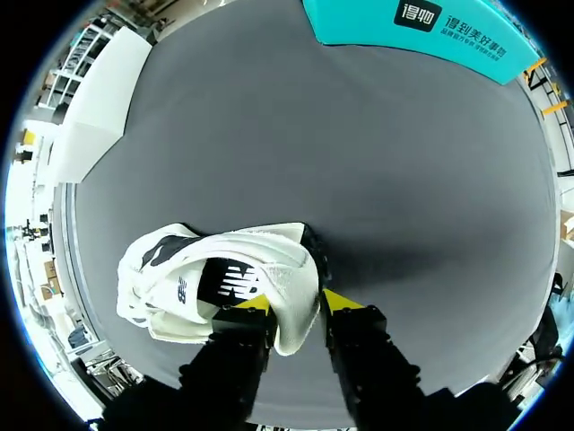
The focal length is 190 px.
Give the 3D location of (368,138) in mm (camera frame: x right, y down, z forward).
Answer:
(69, -84, 171)

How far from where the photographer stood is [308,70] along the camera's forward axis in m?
0.17

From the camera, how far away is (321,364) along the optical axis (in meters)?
0.19

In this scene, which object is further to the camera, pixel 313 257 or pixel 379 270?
pixel 379 270

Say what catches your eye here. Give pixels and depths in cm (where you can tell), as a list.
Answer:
- teal box (430, 27)
- shoe (207, 279): 14.8 cm

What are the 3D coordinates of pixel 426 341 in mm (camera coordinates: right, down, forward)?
(172, 165, 175)

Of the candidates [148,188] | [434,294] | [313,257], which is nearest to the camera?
[313,257]

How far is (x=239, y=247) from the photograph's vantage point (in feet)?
0.37

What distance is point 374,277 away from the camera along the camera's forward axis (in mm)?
180

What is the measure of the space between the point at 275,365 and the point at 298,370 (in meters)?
0.03

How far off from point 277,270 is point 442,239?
0.605 ft

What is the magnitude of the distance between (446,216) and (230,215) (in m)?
0.24

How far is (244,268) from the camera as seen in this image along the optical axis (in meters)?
0.15

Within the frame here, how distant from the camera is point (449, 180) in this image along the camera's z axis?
0.529 ft

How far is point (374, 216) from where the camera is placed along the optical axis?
17.6cm

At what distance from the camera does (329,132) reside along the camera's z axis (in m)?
0.18

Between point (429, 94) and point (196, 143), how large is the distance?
0.30 meters

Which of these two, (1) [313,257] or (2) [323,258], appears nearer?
(1) [313,257]
